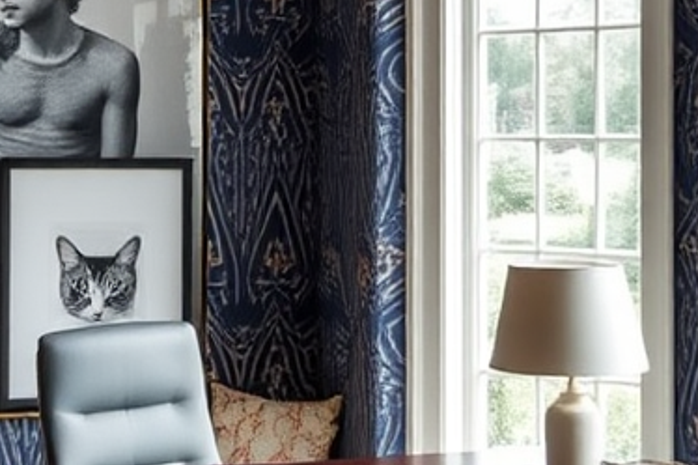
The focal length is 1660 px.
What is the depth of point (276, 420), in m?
4.711
